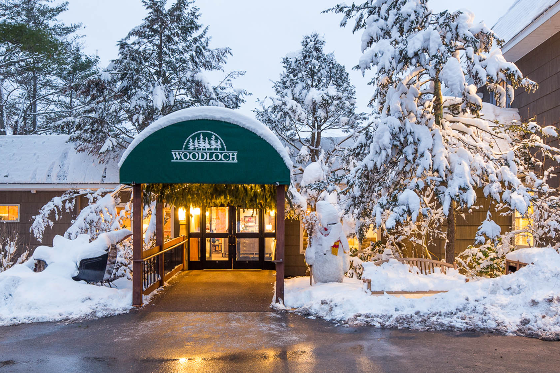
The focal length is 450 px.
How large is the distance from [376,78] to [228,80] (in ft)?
23.4

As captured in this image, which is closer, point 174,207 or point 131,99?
point 174,207

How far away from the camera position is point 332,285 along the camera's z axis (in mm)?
9352

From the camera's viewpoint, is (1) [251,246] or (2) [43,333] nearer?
(2) [43,333]

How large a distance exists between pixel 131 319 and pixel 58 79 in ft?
65.9

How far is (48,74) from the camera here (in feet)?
73.1

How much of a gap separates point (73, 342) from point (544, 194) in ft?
31.8

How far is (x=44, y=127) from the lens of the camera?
22191mm

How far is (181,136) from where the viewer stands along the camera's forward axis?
815 cm

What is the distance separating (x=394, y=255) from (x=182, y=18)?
9.76 m

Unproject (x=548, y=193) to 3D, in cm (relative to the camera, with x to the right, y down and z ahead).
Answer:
(611, 17, 1021)

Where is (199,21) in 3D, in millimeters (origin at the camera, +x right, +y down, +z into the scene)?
(-2621, -5369, 14675)

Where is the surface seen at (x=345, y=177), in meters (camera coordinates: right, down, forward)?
(1.38, -0.18, 9.46)

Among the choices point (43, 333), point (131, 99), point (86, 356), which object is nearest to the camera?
point (86, 356)

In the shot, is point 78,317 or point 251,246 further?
point 251,246

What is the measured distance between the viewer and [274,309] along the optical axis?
27.3ft

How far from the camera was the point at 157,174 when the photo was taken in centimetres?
814

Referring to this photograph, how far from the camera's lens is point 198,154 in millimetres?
8169

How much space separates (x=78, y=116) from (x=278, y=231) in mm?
8154

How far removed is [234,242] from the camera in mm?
13498

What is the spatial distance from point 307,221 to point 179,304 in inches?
123

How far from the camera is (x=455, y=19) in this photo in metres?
8.23

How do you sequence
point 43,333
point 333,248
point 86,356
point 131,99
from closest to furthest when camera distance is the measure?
point 86,356, point 43,333, point 333,248, point 131,99
